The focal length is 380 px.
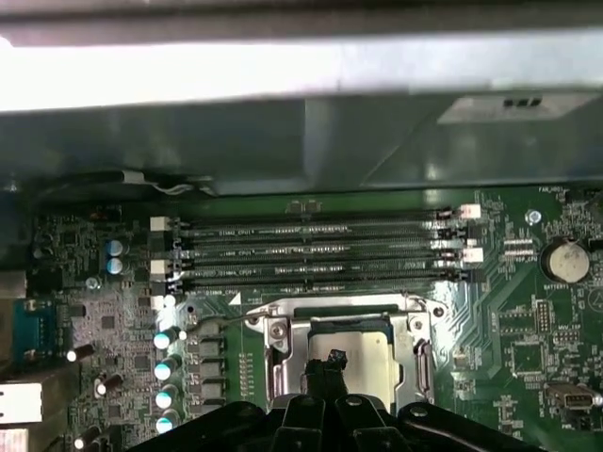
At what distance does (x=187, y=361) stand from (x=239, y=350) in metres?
0.027

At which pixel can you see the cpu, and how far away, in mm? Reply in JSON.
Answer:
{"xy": [372, 358], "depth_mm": 184}

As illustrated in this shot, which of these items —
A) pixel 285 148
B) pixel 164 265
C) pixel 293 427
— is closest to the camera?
pixel 293 427

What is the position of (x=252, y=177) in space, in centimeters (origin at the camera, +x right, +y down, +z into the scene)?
(-2.1, -2.4, 16.9)

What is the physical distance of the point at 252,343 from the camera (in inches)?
7.57

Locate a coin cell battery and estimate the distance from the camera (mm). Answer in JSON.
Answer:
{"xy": [564, 259], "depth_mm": 188}

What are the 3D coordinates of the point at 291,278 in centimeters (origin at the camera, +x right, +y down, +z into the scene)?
(-0.4, 2.4, 19.3)

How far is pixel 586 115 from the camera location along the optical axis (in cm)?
9.2

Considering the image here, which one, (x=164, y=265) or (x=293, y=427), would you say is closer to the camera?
(x=293, y=427)

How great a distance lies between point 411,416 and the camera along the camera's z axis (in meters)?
0.105

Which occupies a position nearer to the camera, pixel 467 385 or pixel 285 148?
pixel 285 148

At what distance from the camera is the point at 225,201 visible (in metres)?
0.195

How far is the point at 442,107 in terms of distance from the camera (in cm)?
8.3

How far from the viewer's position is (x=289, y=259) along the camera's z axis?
0.193 m

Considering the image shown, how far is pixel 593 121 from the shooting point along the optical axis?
0.098 meters

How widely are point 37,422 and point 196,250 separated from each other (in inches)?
4.14

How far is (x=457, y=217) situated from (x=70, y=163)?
0.167 m

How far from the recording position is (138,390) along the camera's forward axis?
191mm

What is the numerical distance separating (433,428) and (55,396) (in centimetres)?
16.9
